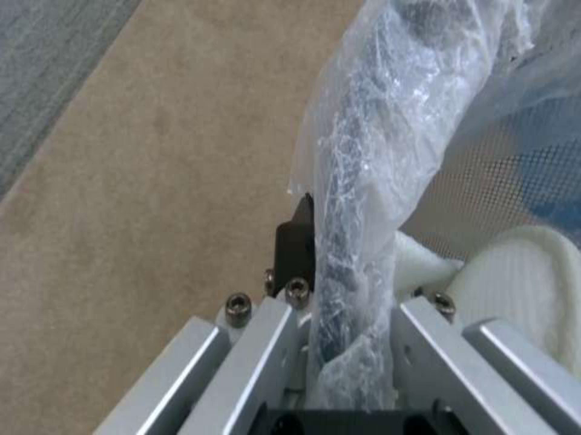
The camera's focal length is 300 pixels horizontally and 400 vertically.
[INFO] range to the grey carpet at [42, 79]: 528mm
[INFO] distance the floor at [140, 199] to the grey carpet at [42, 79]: 281mm
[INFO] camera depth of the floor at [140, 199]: 460mm
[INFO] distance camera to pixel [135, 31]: 602mm
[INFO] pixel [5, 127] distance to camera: 480mm
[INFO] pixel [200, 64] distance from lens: 584mm
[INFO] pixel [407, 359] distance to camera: 88mm
